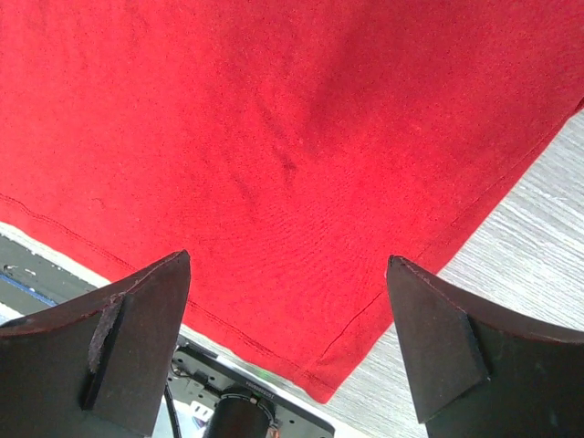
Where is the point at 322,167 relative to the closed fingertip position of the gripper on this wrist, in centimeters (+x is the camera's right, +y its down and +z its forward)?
(2.4, -5.5, 11.0)

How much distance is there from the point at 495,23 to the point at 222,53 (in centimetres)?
16.5

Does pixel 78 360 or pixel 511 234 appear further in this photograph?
pixel 511 234

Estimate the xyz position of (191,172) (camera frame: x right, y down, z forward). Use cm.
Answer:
(-8.1, -3.7, 28.4)

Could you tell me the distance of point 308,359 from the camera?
0.353 m

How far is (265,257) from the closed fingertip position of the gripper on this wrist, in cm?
16.0

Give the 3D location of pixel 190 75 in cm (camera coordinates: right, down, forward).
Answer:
(-7.2, -10.0, 24.8)

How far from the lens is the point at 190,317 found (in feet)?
1.185

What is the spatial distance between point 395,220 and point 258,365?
0.709 ft

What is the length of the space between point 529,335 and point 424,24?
196 millimetres

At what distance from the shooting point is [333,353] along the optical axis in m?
0.341

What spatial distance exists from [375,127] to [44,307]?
0.410m

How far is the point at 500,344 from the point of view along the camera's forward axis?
0.224 ft

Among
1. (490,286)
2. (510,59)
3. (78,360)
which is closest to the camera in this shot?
(78,360)

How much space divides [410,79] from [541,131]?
8.7cm

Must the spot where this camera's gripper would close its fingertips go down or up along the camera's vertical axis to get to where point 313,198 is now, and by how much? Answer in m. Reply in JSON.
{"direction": "up", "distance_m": 0.033}

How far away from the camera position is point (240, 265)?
1.041 ft

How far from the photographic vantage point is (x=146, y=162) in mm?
290

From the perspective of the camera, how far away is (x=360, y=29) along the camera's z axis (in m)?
0.213

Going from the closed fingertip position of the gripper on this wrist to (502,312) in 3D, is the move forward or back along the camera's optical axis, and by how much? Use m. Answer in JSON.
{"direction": "back", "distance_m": 0.063}

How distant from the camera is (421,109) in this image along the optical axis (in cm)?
22.6

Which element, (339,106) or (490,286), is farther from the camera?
(490,286)

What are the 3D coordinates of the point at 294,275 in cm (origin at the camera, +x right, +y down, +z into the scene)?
(0.1, 4.9, 31.0)

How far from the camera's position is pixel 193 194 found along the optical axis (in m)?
0.294

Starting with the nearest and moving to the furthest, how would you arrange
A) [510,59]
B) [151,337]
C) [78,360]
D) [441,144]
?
[78,360], [151,337], [510,59], [441,144]

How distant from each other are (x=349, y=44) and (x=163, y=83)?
133mm

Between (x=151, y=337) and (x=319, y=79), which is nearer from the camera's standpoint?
(x=151, y=337)
